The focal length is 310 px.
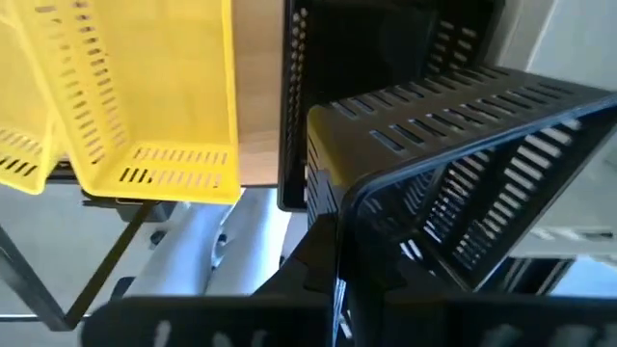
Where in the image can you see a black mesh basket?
[463,164]

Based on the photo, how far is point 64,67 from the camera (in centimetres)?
19.7

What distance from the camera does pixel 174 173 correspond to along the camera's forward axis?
9.52 inches

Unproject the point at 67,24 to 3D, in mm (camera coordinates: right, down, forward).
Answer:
(-153, -94, 196)

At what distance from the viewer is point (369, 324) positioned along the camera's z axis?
0.073 metres

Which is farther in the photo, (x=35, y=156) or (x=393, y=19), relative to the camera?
(x=35, y=156)

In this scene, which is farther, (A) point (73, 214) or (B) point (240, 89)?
(A) point (73, 214)

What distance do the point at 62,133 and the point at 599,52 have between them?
39.2 cm

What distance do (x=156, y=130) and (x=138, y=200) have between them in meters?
0.072

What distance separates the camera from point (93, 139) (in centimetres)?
22.6

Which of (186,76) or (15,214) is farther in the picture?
(15,214)

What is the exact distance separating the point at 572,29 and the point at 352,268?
0.885 feet

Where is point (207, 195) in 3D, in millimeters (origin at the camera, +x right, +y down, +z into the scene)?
(-72, 16, 224)

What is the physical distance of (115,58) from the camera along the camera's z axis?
0.233 metres

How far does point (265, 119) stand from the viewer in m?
0.267

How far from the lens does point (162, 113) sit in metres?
0.258

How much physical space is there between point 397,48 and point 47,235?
1.569 m

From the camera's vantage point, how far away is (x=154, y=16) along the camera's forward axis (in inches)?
8.76
